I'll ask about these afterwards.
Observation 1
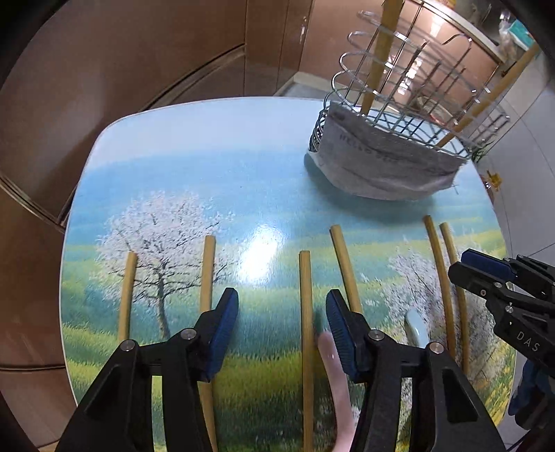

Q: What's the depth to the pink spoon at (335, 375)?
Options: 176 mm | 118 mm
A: 118 mm
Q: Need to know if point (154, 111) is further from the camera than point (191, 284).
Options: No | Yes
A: Yes
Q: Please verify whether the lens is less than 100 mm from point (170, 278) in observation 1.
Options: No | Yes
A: No
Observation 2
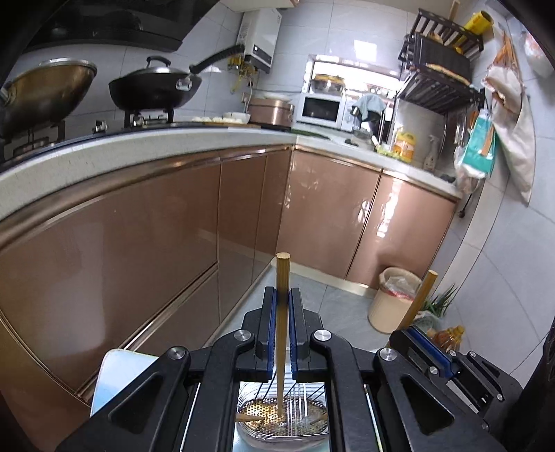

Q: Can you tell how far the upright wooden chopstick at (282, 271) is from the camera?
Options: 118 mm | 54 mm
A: 118 mm
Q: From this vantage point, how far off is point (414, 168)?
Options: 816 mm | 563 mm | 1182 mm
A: 816 mm
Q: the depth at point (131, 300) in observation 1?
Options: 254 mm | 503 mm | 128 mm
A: 128 mm
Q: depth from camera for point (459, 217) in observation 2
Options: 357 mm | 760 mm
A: 760 mm
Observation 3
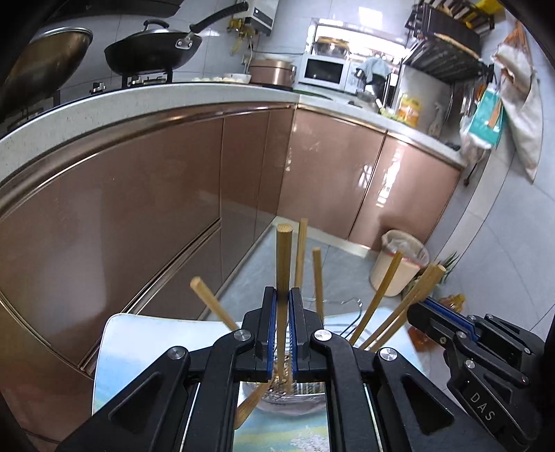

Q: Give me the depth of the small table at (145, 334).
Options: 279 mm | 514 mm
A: 279 mm
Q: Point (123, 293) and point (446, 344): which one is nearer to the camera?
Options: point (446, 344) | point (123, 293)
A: point (446, 344)
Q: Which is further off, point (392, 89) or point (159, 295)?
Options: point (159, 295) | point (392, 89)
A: point (392, 89)
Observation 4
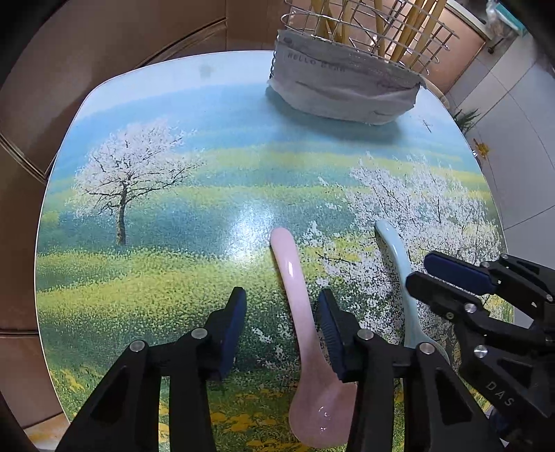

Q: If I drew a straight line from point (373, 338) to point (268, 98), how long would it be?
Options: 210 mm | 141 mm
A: 210 mm
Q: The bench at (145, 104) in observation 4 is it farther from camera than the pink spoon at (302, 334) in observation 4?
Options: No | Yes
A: Yes
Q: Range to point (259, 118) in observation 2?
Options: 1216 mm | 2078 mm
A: 1216 mm
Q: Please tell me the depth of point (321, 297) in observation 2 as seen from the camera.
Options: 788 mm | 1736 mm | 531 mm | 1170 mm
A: 1170 mm
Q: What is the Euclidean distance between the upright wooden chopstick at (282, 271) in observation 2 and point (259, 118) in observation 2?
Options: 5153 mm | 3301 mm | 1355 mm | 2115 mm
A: 1355 mm
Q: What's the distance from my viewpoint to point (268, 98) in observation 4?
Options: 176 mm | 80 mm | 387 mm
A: 176 mm
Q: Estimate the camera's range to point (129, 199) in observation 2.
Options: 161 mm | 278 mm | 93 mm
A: 278 mm
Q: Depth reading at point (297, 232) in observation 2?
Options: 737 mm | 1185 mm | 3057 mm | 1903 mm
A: 1185 mm
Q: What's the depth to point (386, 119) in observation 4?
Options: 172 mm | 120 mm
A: 172 mm
